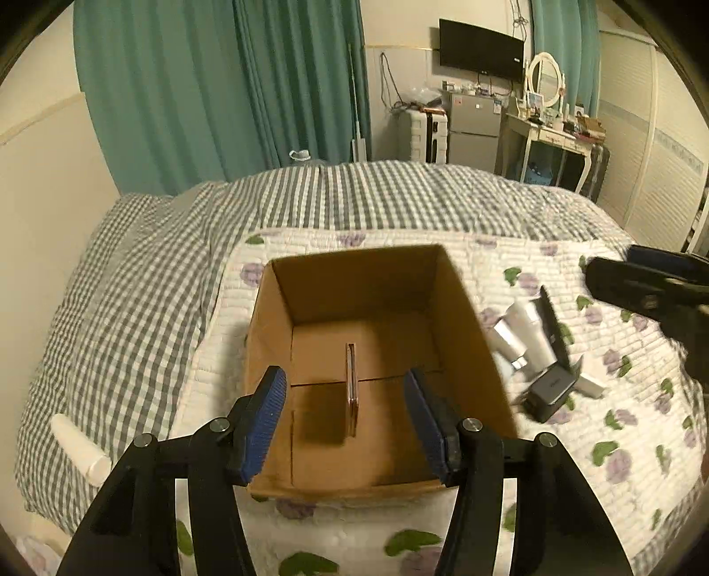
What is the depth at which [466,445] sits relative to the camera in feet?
0.230

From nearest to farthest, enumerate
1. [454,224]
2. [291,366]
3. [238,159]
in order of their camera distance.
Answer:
[291,366] < [454,224] < [238,159]

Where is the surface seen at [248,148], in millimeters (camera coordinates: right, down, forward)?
(-701, -1146, 1704)

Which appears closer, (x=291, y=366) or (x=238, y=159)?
(x=291, y=366)

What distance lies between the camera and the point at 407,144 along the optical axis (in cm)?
164.9

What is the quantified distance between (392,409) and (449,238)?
28.7 cm

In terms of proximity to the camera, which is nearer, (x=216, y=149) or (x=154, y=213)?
(x=154, y=213)

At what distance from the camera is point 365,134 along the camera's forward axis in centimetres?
191.4

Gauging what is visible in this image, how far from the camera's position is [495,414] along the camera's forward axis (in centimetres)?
16.8

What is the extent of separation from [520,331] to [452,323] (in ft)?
0.433

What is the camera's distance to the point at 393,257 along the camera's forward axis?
0.272 metres

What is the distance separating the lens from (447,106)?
1382mm

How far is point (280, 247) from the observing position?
0.406 meters

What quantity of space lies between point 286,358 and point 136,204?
0.729 m

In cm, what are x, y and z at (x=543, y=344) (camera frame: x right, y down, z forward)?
(25.6, 5.2, 27.9)

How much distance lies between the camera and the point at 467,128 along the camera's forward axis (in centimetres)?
145.9

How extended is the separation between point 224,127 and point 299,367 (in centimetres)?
166.8

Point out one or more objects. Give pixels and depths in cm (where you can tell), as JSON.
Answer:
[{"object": "white tube", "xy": [80, 448]}, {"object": "thin pink compact", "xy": [351, 390]}, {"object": "black case", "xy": [550, 390], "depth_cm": 23.8}, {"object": "open cardboard box", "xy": [461, 319], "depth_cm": 23.2}]
